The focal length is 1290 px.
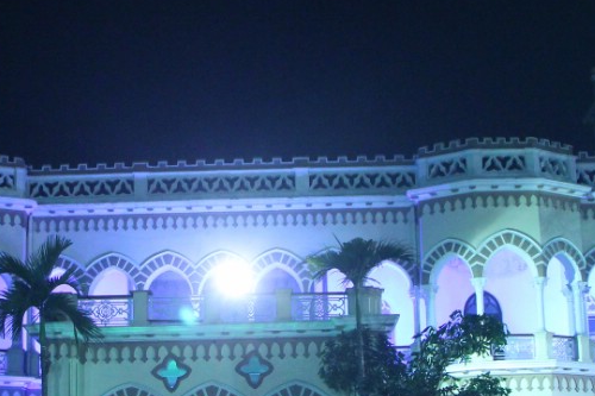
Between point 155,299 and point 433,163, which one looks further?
point 433,163

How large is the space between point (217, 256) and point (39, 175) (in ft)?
17.2

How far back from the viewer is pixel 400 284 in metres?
34.1

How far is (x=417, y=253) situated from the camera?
3314cm

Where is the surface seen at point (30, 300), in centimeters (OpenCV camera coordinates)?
(-485, 185, 2316)

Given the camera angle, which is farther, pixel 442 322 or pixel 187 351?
pixel 442 322

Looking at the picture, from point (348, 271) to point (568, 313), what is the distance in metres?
11.2

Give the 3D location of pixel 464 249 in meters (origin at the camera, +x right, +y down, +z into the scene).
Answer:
(4.12, 1.28, 32.22)

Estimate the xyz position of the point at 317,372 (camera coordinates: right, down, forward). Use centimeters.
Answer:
(37, 329, 2420)

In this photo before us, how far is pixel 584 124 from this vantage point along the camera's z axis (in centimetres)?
4090

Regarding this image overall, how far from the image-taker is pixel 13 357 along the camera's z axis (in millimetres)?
31580

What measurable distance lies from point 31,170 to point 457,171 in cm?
1116

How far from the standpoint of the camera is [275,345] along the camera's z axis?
79.7ft

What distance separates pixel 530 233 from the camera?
3224 centimetres

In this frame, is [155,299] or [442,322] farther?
[442,322]

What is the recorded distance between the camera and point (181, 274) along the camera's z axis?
33.6 meters

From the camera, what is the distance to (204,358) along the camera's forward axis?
79.4 ft

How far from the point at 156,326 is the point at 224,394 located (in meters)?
1.80

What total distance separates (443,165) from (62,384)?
42.9 feet

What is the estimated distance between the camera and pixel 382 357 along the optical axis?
23.8 meters

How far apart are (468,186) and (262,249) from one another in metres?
5.52
